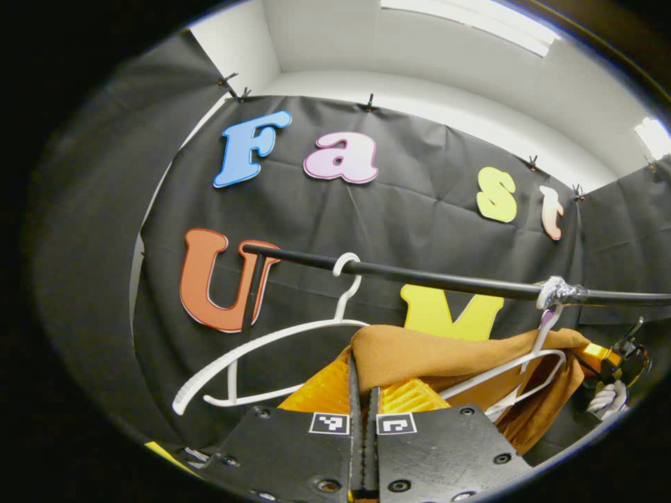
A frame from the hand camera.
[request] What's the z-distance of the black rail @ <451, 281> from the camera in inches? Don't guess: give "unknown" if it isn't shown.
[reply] 6.8
